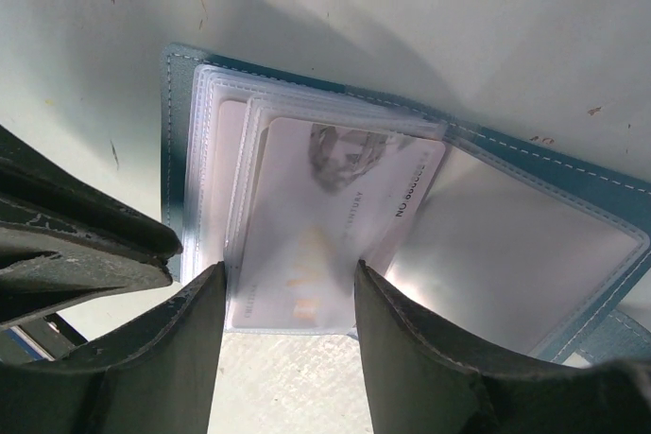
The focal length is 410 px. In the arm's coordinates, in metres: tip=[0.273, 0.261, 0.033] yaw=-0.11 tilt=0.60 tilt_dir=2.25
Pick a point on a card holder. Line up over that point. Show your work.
Card holder: pixel (628, 207)
Going straight down, the gripper lands at: (290, 273)
Error right in the picture ≈ 0.096 m
Error up in the picture ≈ 0.037 m
Picture right, in the arm's axes = (cos(yaw), sin(yaw)) = (cos(-0.11), sin(-0.11)) = (0.994, -0.110)
Picture up, in the arm's axes = (-sin(yaw), cos(yaw)) = (0.110, 0.994)
Move = error right * picture right + error up * picture up = 0.096 * (0.994, -0.110) + 0.037 * (0.110, 0.994) = (0.099, 0.026) m
Goal = tip + move = (0.273, 0.261) + (0.099, 0.026) = (0.372, 0.287) m
Distance to move = sqrt(0.099^2 + 0.026^2) = 0.102 m
Lined up before moving (within 0.02 m)? 0.102 >= 0.02, so no
